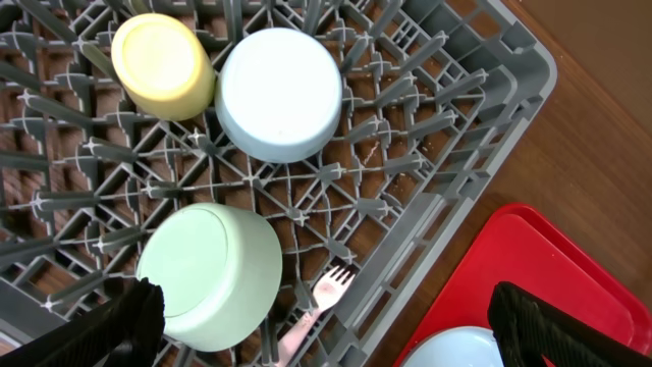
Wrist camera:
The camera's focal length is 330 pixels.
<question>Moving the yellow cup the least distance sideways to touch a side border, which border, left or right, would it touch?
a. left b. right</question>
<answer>a</answer>
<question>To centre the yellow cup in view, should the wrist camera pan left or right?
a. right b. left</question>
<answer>b</answer>
